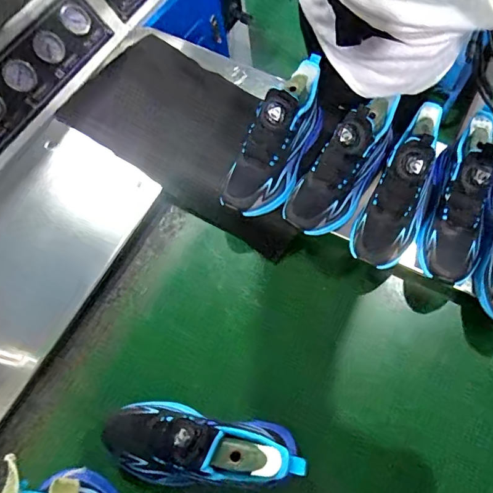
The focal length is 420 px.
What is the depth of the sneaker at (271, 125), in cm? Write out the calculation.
Opposite edges: (316, 54), (245, 216)
Physical size across the line of sight ≈ 26.4 cm
Apparent size = √((316 − 245)² + (216 − 54)²) = 177 px
Depth = focal length × physical size / apparent size = 420 × 26.4 / 177 = 62.6 cm
